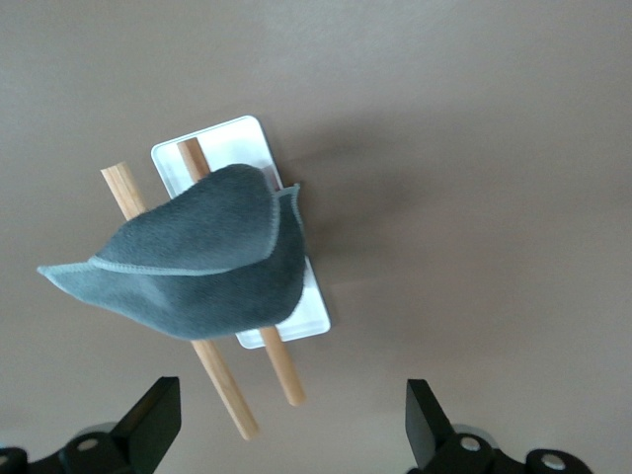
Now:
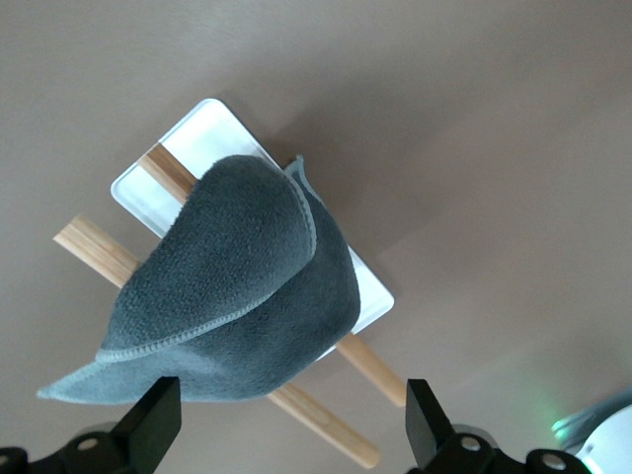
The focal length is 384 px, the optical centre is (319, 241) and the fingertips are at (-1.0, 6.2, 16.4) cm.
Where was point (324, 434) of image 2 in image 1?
[221, 393]
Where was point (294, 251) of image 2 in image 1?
[254, 247]
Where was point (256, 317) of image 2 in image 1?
[208, 281]
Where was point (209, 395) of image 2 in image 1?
[152, 322]
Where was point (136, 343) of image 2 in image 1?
[120, 261]
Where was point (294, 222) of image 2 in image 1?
[262, 228]
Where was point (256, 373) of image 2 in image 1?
[191, 321]
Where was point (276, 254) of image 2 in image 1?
[240, 244]
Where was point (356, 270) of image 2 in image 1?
[307, 288]
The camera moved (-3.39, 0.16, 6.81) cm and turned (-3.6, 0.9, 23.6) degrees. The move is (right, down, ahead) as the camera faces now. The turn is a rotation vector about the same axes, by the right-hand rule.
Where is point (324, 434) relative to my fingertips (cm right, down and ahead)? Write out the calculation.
In image 1: (221, 393)
Lens distortion: small
Without the rotation = (221, 393) rotated by (3.6, -0.9, -23.6) degrees = (280, 394)
Shift in x = 280 - 324 = -44 px
Pixels from centre = 280 - 319 = -39 px
Depth = (focal length * move right - pixels from centre * move ahead) / shift = (384 * (-3.39) - (-39) * 6.81) / (-44) = (-1301.76 - (-265.59)) / (-44) = -1036.17 / (-44) = 23.5 cm
Right of the camera = (x - centre x) * depth / focal length = (324 - 319) * 23.5 / 384 = 0.3 cm
Down from the camera = (y - centre y) * depth / focal length = (434 - 241) * 23.5 / 384 = 11.8 cm
Offset = (right, down, depth) - fingertips = (0.3, 11.8, 23.5) - (-1.0, 6.2, 16.4) = (1.3, 5.6, 7.1) cm
Between the fingers? no
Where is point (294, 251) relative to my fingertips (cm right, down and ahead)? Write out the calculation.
In image 1: (254, 247)
Lens distortion: small
Without the rotation = (254, 247) rotated by (3.6, -0.9, -23.6) degrees = (251, 250)
Shift in x = 251 - 294 = -43 px
Pixels from centre = 251 - 319 = -68 px
Depth = (focal length * move right - pixels from centre * move ahead) / shift = (384 * (-3.39) - (-68) * 6.81) / (-43) = (-1301.76 - (-463.08)) / (-43) = -838.68 / (-43) = 19.5 cm
Right of the camera = (x - centre x) * depth / focal length = (294 - 319) * 19.5 / 384 = -1.3 cm
Down from the camera = (y - centre y) * depth / focal length = (251 - 241) * 19.5 / 384 = 0.5 cm
Offset = (right, down, depth) - fingertips = (-1.3, 0.5, 19.5) - (-1.0, 6.2, 16.4) = (-0.3, -5.7, 3.1) cm
Between the fingers? no
